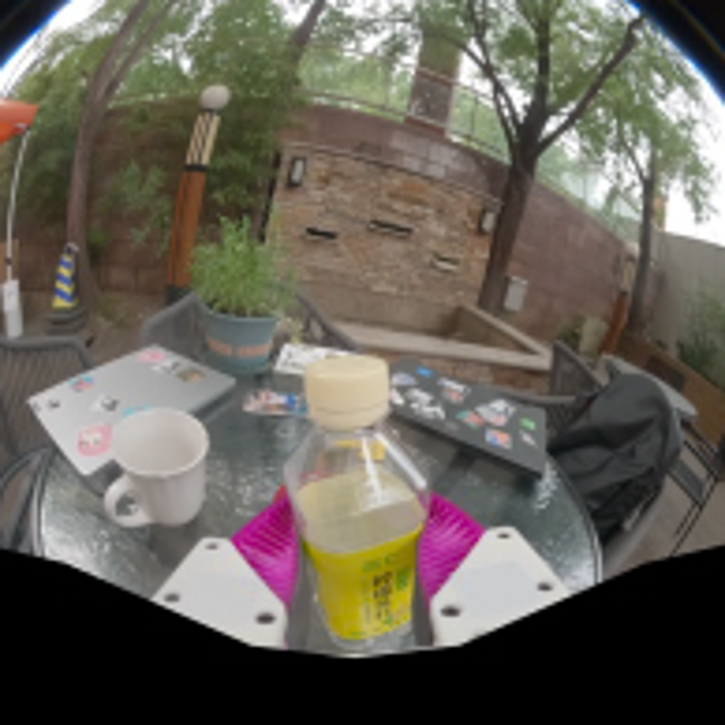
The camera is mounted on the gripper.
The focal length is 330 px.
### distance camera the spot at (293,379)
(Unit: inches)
Approximately 23.5 inches

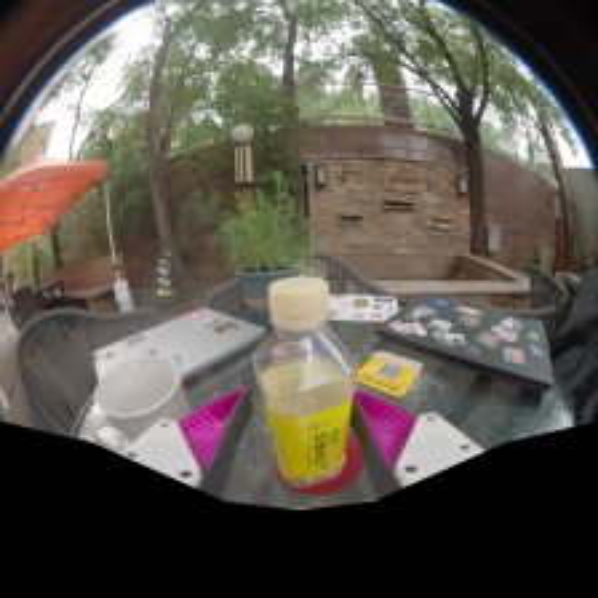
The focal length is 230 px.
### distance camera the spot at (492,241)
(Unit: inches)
Approximately 102.7 inches

